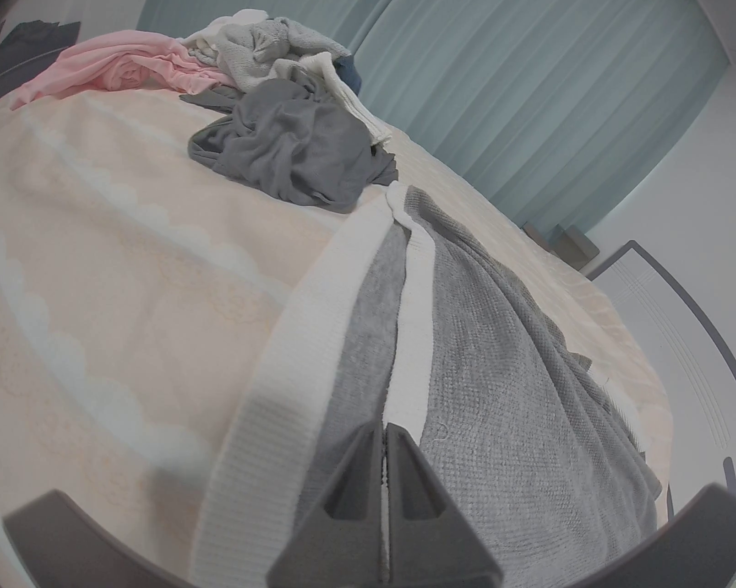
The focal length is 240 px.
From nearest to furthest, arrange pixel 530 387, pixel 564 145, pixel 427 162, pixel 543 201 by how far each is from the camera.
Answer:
1. pixel 530 387
2. pixel 427 162
3. pixel 564 145
4. pixel 543 201

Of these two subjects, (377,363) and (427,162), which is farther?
(427,162)

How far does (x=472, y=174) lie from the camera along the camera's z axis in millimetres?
1138

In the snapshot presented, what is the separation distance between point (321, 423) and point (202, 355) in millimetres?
48

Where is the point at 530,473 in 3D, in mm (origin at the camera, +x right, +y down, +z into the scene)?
(86, 96, 89)

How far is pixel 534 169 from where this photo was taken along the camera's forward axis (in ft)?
3.42

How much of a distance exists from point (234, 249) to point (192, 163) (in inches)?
3.69

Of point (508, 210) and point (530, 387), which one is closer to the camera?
point (530, 387)

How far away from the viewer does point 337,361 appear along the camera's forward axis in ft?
0.30

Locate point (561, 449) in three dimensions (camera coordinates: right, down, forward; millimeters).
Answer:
(123, 99, 104)

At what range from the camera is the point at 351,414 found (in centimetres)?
8.3

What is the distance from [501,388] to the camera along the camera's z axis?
114 millimetres

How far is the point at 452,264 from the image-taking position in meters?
0.19

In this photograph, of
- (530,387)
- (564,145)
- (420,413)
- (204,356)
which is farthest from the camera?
(564,145)

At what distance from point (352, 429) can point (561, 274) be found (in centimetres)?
105.7

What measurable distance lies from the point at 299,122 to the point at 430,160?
2.234ft

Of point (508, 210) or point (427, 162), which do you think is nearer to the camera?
point (427, 162)

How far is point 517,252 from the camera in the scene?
1.670 ft

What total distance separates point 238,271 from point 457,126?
131.6cm

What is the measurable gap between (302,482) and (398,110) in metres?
1.35

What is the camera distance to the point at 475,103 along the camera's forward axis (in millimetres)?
898

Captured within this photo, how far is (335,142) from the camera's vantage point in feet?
0.55

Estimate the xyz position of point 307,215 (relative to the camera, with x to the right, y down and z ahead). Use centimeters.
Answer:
(-4.2, -5.4, 15.8)
